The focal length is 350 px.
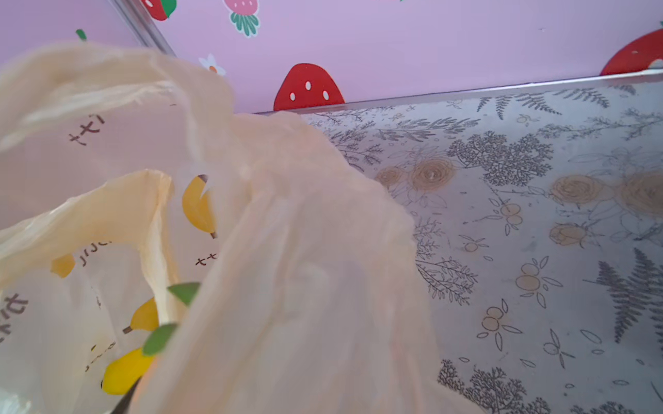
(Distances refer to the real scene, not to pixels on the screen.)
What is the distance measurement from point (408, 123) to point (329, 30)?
16.8 cm

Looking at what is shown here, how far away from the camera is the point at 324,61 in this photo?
510 mm

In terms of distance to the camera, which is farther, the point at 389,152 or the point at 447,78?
the point at 447,78

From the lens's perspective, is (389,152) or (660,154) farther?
(389,152)

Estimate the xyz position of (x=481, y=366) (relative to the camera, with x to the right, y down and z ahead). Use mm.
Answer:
(89, 92, 238)

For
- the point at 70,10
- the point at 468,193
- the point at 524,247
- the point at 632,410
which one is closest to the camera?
the point at 632,410

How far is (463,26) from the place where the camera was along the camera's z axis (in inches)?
15.70

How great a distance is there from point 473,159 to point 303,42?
294mm

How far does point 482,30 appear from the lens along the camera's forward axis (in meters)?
0.395

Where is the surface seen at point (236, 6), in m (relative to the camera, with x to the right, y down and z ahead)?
(-0.147, -0.287, 0.506)

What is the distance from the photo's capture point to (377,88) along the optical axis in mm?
504

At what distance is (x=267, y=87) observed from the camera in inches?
23.74

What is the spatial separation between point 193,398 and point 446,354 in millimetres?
219

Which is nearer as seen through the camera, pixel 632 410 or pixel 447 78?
pixel 632 410

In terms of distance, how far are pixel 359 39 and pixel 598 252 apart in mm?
336

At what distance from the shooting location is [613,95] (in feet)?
1.105

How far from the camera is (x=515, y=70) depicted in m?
0.412

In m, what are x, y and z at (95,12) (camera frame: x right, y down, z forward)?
(-0.424, -0.329, 0.548)

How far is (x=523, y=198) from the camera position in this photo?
306mm

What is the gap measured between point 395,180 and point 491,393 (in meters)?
0.195

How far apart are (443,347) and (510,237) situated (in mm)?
94

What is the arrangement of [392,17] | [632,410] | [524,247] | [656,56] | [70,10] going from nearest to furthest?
[632,410]
[524,247]
[656,56]
[392,17]
[70,10]

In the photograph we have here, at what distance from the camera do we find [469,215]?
12.31 inches
